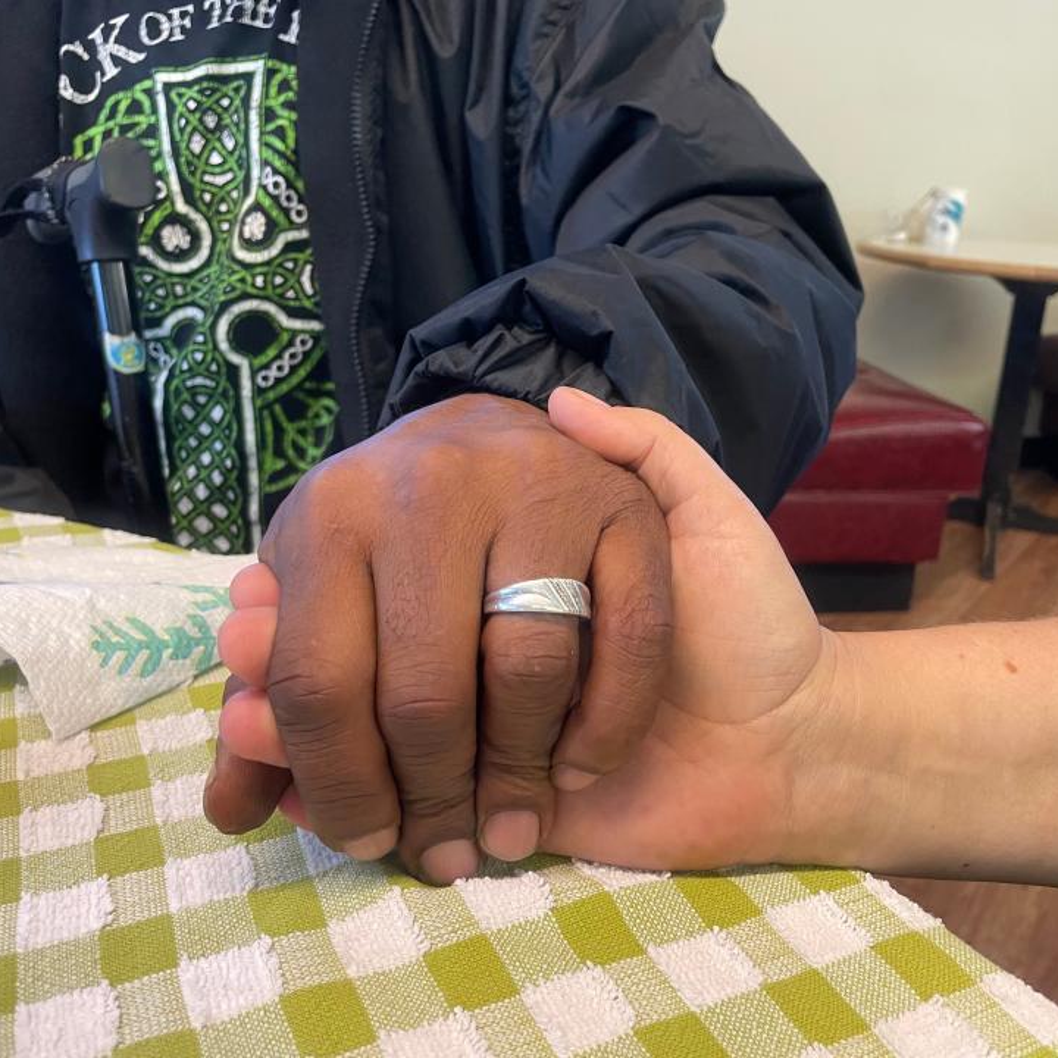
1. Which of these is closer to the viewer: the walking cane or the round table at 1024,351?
the walking cane
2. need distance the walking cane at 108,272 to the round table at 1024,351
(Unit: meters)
around 1.84 meters
